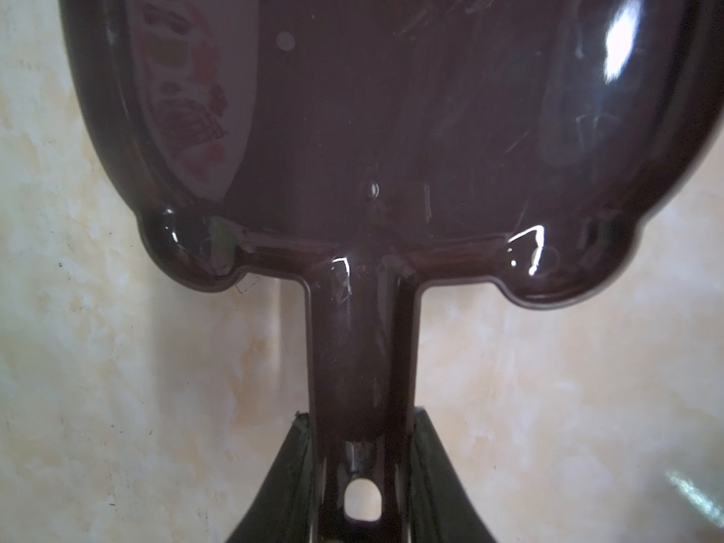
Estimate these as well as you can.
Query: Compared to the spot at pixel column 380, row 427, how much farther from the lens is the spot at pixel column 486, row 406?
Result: Close to 4.8 cm.
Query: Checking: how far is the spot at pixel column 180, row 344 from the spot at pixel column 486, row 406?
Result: About 14.0 cm apart.
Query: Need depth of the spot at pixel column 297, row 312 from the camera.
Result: I'd estimate 13.0 cm.
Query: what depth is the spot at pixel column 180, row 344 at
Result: Around 14.1 cm.
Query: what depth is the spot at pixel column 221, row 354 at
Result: Maybe 14.0 cm.
